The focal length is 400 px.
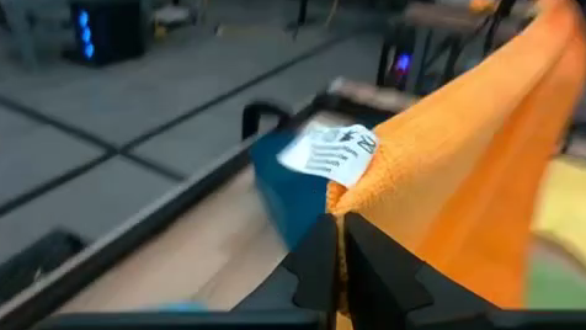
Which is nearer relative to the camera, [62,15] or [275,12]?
[62,15]

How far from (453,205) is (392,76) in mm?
2695

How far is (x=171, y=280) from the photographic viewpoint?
42.4cm

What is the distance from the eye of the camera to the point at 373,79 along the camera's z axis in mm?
3591

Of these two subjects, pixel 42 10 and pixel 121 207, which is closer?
pixel 121 207

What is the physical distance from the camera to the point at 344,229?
9.8 cm

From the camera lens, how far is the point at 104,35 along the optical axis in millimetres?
3242

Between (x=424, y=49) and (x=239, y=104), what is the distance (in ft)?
4.331

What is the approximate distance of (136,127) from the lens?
249.0 centimetres

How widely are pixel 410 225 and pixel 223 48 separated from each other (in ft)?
13.487

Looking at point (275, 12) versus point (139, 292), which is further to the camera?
point (275, 12)

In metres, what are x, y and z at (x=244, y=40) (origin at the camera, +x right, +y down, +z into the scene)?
(-0.524, -1.349, 4.310)

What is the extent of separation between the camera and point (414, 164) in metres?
0.137

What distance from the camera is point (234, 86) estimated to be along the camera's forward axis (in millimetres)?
3185

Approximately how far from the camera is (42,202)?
1.833 meters

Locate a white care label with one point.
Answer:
(328,153)

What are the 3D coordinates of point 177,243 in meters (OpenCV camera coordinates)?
(-0.135, 0.092, 0.470)

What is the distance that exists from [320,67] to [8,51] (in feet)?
8.862
